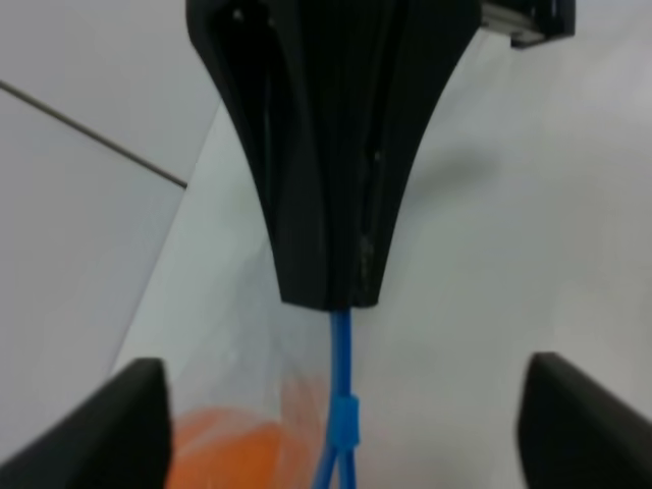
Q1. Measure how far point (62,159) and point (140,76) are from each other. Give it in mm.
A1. 112 mm

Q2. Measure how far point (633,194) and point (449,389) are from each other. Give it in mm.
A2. 115 mm

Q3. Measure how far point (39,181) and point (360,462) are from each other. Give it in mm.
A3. 344 mm

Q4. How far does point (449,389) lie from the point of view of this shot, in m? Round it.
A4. 0.28 m

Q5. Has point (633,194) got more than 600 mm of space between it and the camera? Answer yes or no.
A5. No

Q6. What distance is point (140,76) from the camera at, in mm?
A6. 565 mm

